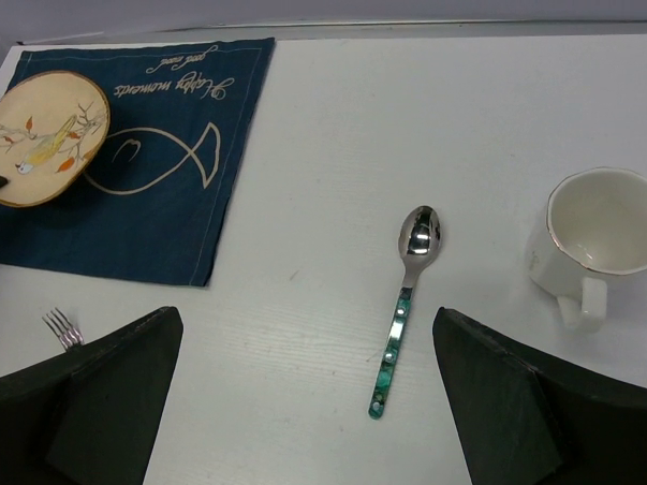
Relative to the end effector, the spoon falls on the right.
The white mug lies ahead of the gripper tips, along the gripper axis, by 16.9cm.
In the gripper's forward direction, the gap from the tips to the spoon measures 21.2cm.
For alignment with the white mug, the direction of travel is right.
